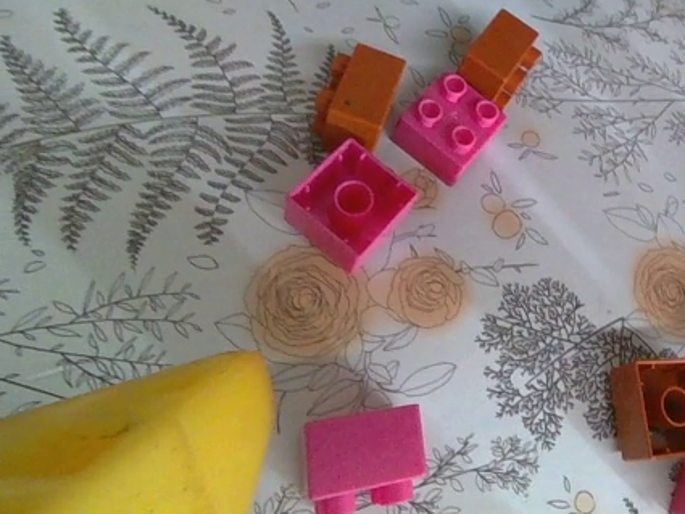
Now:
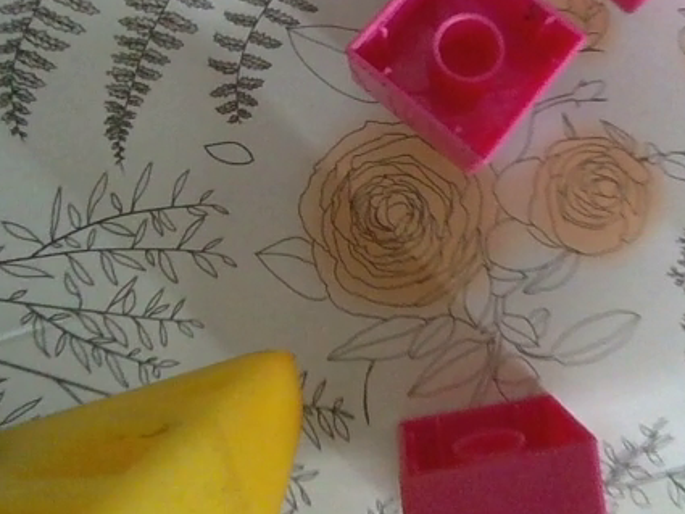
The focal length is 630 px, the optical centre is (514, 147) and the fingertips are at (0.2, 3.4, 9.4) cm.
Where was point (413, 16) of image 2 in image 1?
[323, 181]
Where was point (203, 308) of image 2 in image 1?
[177, 357]
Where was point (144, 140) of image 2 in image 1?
[150, 254]
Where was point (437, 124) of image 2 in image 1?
[335, 237]
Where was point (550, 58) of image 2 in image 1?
[399, 204]
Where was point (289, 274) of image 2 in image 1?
[234, 336]
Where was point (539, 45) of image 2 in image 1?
[393, 198]
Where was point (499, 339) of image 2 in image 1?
[367, 379]
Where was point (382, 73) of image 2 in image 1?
[305, 209]
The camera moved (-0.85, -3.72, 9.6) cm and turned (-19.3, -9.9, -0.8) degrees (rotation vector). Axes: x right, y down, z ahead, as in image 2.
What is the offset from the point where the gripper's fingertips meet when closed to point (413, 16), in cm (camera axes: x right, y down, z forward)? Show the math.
In image 1: (323, 181)
Lens distortion: small
Without the rotation = (323, 181) rotated by (19.3, 9.9, 0.8) degrees = (434, -36)
Parallax in y = -36 − 16 = -52 px
Pixels from centre = -36 − 147 = -183 px
Depth = (focal length × move down − pixels from centre × move ahead) / parallax = (630 × (-3.72) − (-183) × 9.6) / (-52) = (-2343.6 − (-1756.8)) / (-52) = -586.8 / (-52) = 11.3 cm
Right of the camera = (x − centre x) × depth / focal length = (413 − 514) × 11.3 / 630 = -1.8 cm
Down from the camera = (y − centre y) × depth / focal length = (16 − 147) × 11.3 / 630 = -2.3 cm
From the fingertips = (right, down, depth) − fingertips = (-1.8, -2.3, 11.3) − (0.2, 3.4, 9.4) = (-2.0, -5.7, 1.9) cm
Would the fingertips close on that exact spot? no
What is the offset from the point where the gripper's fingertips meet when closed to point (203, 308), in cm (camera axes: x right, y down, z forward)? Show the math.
In image 1: (177, 357)
Lens distortion: small
Without the rotation = (177, 357) rotated by (19.3, 9.9, 0.8) degrees = (318, 127)
Parallax in y = 127 − 308 = -181 px
Pixels from centre = 127 − 147 = -20 px
Depth = (focal length × move down − pixels from centre × move ahead) / parallax = (630 × (-3.72) − (-20) × 9.6) / (-181) = (-2343.6 − (-192)) / (-181) = -2151.6 / (-181) = 11.9 cm
Right of the camera = (x − centre x) × depth / focal length = (203 − 514) × 11.9 / 630 = -5.9 cm
Down from the camera = (y − centre y) × depth / focal length = (308 − 147) × 11.9 / 630 = 3.0 cm
From the fingertips = (right, down, depth) − fingertips = (-5.9, 3.0, 11.9) − (0.2, 3.4, 9.4) = (-6.1, -0.4, 2.5) cm
Would the fingertips close on that exact spot? no
